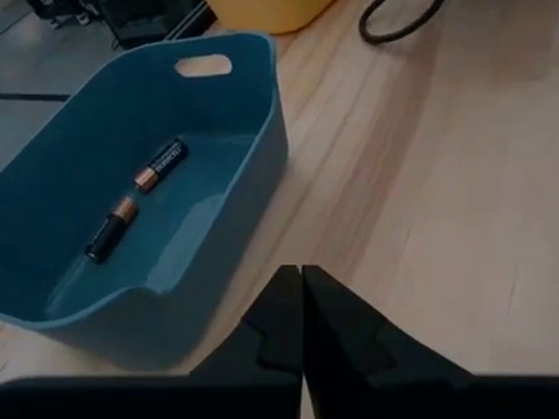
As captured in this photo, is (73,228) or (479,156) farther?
(73,228)

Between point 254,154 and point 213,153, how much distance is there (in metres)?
0.098

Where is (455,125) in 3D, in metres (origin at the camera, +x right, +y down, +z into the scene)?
(0.108, -0.052, 0.271)

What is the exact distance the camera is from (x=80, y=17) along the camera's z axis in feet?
11.397

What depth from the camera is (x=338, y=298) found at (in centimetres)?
8.5

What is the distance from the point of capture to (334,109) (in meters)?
0.320

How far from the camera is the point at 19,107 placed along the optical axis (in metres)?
2.712

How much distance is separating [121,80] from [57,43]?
12.044 feet

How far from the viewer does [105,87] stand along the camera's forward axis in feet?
0.978

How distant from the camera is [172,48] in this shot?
294 millimetres

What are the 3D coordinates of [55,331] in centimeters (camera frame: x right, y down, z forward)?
(-8.7, 4.7, 16.1)

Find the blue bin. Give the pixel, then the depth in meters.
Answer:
[133, 193], 0.320 meters

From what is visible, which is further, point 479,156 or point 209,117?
point 209,117

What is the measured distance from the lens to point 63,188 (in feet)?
0.909

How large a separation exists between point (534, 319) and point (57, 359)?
24.6 cm

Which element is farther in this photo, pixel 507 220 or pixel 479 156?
pixel 479 156

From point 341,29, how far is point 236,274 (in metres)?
0.264

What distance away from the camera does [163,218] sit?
29.4 centimetres
